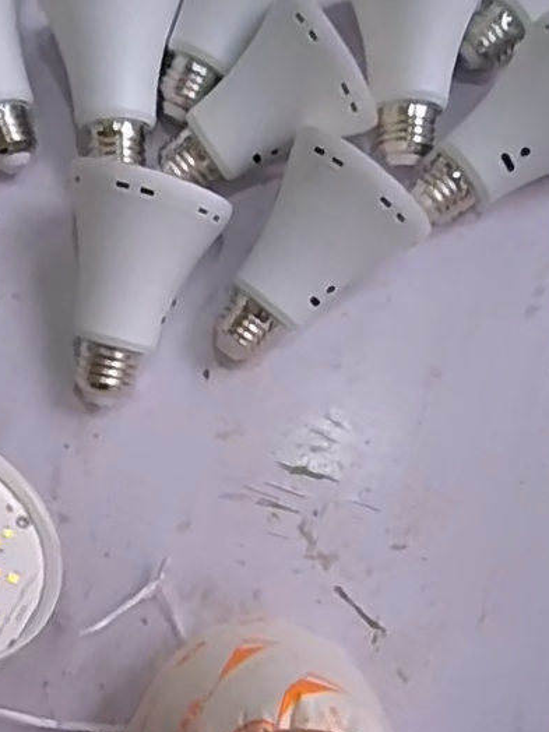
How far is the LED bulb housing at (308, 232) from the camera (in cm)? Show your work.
Edges: (215, 349), (418, 204)
Physical size ~ 9.9 cm
Size in pixels = sqrt((418 - 215)**2 + (349 - 204)**2) = 249 px
Focal length ~ 790 px
Distance = focal length * physical size / size in pixels = 790 * 9.9 / 249 = 31.4 cm
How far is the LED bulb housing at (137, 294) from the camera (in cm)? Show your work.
Edges: (103, 157), (103, 404)
Physical size ~ 9.7 cm
Size in pixels = 404 - 157 = 247 px
Distance = focal length * physical size / size in pixels = 790 * 9.7 / 247 = 31.0 cm
